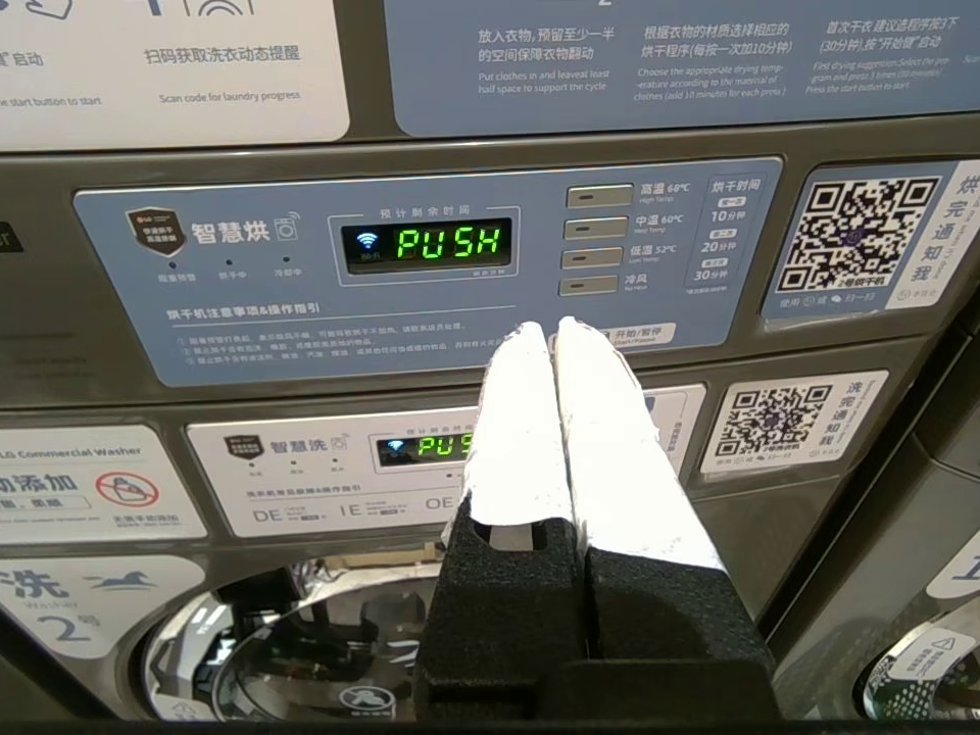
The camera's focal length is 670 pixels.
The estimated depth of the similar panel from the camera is 28.6 cm.
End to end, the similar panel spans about 27.9 cm.
